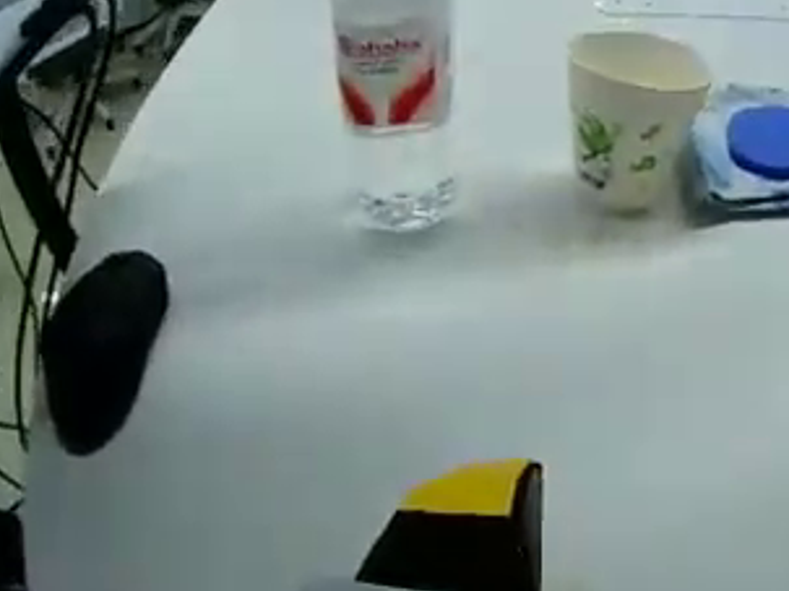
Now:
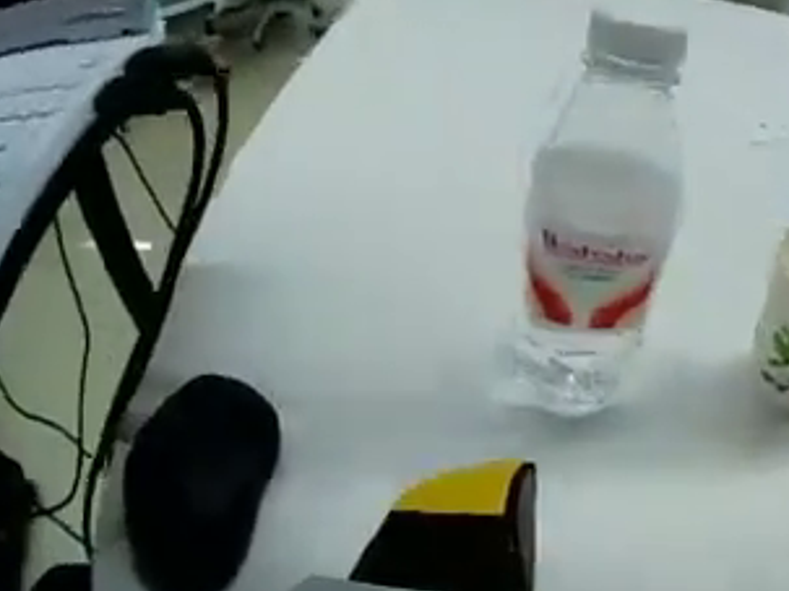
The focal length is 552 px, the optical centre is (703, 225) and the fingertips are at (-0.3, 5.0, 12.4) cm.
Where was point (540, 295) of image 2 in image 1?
[350, 105]
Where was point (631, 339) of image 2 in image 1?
[436, 138]
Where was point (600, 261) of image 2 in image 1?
[383, 54]
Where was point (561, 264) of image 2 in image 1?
[354, 63]
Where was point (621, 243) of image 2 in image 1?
[396, 31]
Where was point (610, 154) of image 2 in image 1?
out of view
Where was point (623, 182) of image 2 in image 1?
[405, 1]
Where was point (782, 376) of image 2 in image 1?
[595, 170]
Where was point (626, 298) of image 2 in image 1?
[414, 87]
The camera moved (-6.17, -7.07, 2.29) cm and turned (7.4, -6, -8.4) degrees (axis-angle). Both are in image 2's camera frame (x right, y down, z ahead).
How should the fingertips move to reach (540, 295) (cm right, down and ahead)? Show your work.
Match in image 1: (350, 105)
Lens distortion: too large to triangulate
Estimated depth ≈ 19.2 cm
Right of the camera ≈ -5.9 cm
Down from the camera ≈ 2.5 cm
Offset = (right, down, depth) − fingertips = (-5.9, 2.5, 19.2) − (-0.3, 5.0, 12.4) = (-5.6, -2.5, 6.8) cm
Between the fingers? no
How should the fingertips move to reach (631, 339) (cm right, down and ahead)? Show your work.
Match in image 1: (436, 138)
Lens distortion: too large to triangulate
Estimated depth ≈ 21.4 cm
Right of the camera = (x − centre x) × depth / focal length = (631 − 703) × 21.4 / 552 = -2.8 cm
Down from the camera = (y − centre y) × depth / focal length = (339 − 225) × 21.4 / 552 = 4.4 cm
Offset = (right, down, depth) − fingertips = (-2.8, 4.4, 21.4) − (-0.3, 5.0, 12.4) = (-2.5, -0.6, 9.0) cm
Between the fingers? no
